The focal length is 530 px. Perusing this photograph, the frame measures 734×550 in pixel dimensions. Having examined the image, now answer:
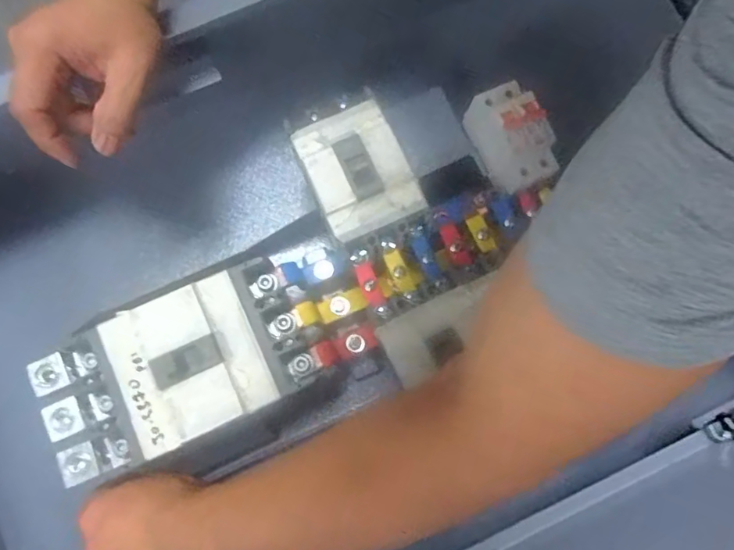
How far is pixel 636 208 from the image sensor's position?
16.5 centimetres

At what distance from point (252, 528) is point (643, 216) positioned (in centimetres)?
27.3

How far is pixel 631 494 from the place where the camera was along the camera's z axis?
0.366 m

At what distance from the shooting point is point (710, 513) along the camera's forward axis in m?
0.324

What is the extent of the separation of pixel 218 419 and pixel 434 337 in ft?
0.541

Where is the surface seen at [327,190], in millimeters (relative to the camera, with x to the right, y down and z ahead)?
(-31, -65, 404)

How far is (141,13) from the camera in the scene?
1.147 feet

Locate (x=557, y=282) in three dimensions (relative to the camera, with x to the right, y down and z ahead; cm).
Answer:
(6.9, 0.3, 19.3)

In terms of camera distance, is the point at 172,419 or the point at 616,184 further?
the point at 172,419

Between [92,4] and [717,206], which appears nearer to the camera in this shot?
[717,206]

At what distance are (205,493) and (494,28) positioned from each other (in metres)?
0.486

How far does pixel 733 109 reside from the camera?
13.5cm

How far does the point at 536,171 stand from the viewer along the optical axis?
1.386 ft

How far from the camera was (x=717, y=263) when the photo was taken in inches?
6.21

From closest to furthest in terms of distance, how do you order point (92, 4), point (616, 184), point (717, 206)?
point (717, 206) → point (616, 184) → point (92, 4)

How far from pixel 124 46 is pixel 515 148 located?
0.929ft

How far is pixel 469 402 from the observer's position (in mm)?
237

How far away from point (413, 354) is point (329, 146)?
0.170m

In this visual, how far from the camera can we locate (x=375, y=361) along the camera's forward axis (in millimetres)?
496

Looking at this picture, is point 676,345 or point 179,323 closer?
point 676,345

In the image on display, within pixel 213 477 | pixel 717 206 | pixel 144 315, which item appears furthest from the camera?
pixel 213 477

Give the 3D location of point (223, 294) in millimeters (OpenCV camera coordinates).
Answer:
(-106, 15, 391)

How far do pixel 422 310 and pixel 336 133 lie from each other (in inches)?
5.98
